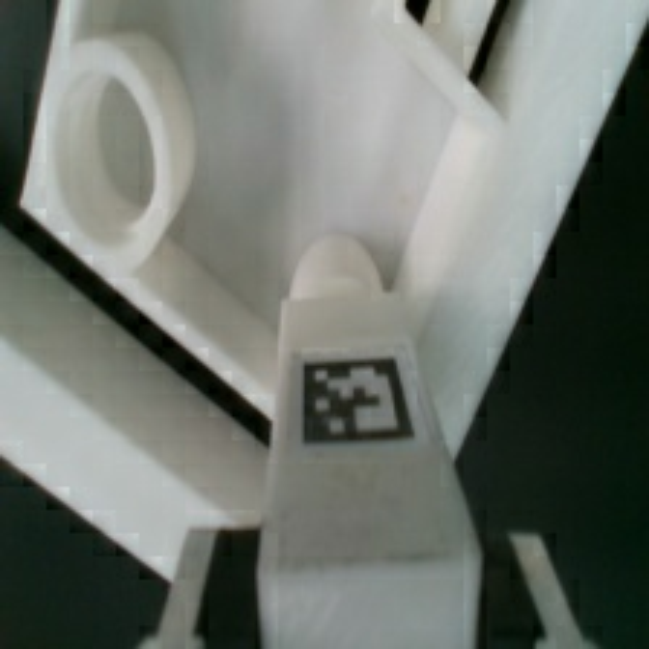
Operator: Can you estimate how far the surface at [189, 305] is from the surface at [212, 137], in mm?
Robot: 31 mm
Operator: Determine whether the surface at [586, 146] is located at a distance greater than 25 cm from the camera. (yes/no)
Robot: No
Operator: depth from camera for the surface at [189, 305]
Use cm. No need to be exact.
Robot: 13 cm
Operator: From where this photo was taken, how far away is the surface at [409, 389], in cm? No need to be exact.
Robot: 9 cm
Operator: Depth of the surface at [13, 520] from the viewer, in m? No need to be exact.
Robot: 0.17 m
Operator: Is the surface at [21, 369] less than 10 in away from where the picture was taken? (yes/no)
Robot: Yes
